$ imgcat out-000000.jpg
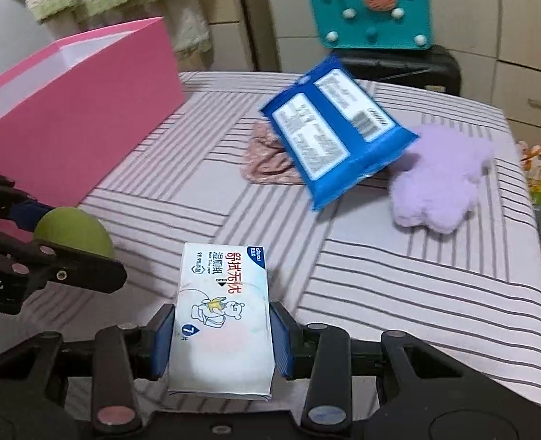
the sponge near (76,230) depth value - 166 mm
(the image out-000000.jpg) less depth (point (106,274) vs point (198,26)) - point (106,274)
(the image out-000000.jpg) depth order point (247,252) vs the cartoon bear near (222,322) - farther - point (247,252)
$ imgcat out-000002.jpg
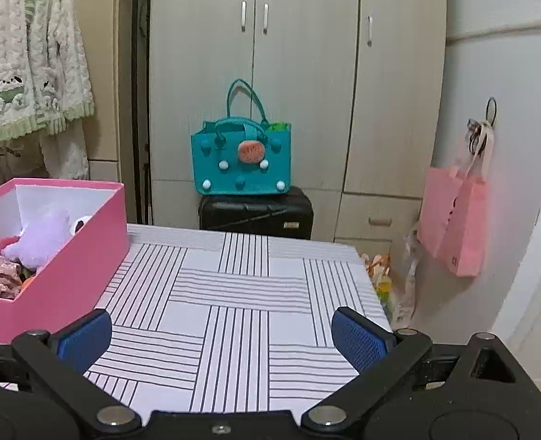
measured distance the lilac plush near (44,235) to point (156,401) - 243 mm
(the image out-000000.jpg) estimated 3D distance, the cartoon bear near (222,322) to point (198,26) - 1293 mm
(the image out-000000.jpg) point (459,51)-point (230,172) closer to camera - point (230,172)
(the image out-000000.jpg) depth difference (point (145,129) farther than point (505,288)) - 167 mm
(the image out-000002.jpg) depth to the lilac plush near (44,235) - 371 mm
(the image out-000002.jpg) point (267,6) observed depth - 1029 mm
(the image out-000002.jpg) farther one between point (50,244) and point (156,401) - point (50,244)
